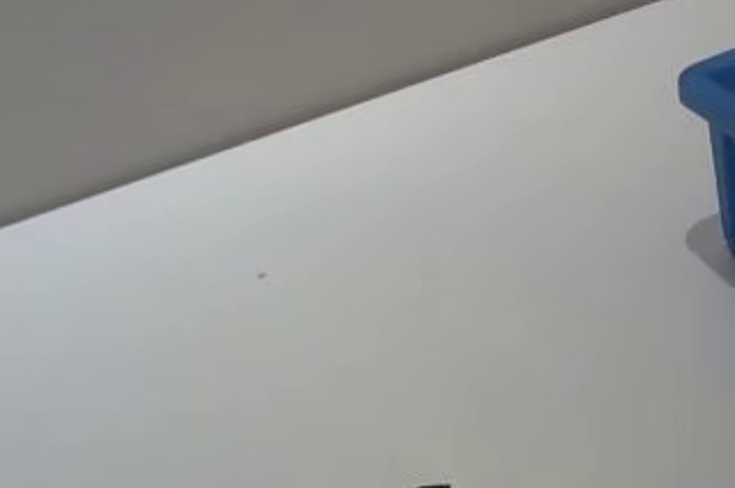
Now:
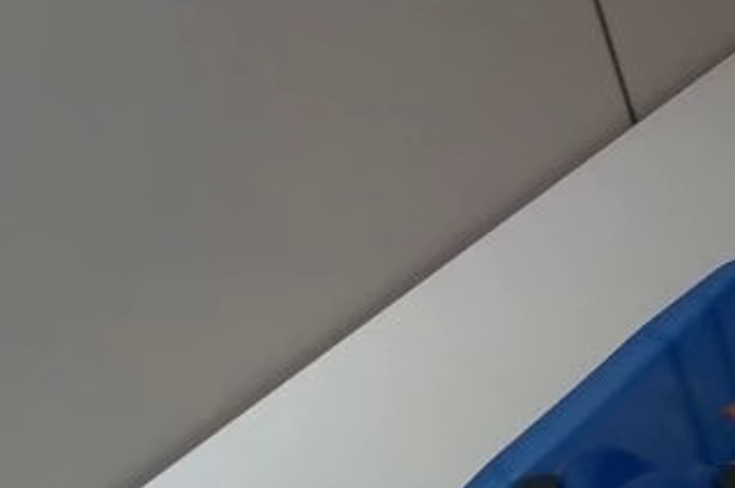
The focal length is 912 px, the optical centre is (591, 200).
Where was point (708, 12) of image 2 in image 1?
out of view
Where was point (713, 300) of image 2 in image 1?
out of view
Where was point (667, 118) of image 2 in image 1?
out of view
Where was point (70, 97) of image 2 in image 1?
out of view
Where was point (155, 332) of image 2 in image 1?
out of view
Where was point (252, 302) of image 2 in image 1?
out of view
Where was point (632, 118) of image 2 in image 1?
out of view
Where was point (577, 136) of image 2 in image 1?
out of view
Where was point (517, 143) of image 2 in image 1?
out of view
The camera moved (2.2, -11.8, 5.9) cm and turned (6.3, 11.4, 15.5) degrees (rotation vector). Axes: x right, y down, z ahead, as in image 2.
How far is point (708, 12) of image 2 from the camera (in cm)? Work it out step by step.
In image 1: out of view, so can't triangulate
Estimated depth: about 66.6 cm
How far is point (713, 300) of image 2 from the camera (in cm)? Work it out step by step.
In image 1: out of view, so can't triangulate
Estimated depth: about 33.0 cm
